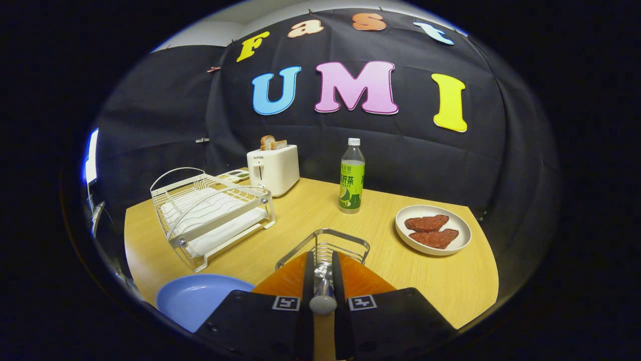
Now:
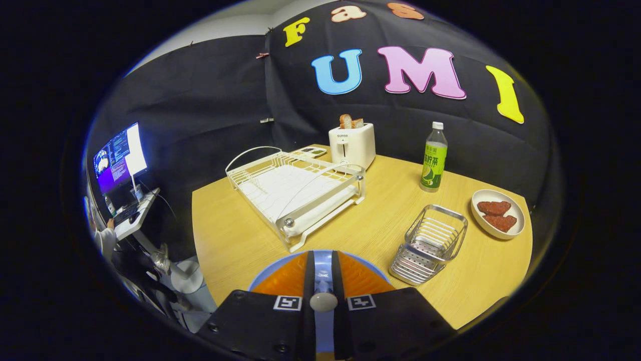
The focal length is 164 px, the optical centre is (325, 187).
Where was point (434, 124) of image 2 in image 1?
[350, 140]
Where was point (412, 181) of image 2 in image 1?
[332, 203]
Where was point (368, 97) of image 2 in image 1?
[298, 117]
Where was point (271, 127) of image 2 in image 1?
[206, 147]
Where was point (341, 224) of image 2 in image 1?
[246, 249]
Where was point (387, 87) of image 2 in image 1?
[317, 106]
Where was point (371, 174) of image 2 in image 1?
[290, 197]
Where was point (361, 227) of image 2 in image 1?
[265, 253]
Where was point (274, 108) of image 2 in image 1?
[211, 127]
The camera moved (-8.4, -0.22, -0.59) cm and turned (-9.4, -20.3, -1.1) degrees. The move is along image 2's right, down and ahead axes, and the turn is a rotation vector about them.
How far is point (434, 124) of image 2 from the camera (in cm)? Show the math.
Match in image 1: (350, 140)
Lens distortion: too large to triangulate
Depth by eye ≈ 30.8 cm
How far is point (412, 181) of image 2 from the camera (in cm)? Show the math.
Match in image 1: (332, 203)
Lens distortion: too large to triangulate
Depth by eye ≈ 45.7 cm
